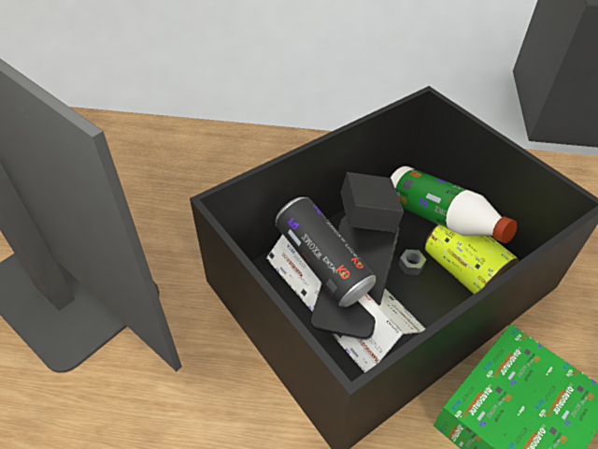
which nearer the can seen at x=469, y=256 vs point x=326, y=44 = can seen at x=469, y=256
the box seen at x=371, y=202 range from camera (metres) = 0.65
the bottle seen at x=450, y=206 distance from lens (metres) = 0.69
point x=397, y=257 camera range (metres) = 0.79
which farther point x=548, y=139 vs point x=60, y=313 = point x=548, y=139
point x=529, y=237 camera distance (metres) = 0.75
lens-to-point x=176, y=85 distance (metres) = 2.18
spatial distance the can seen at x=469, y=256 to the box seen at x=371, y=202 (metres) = 0.17
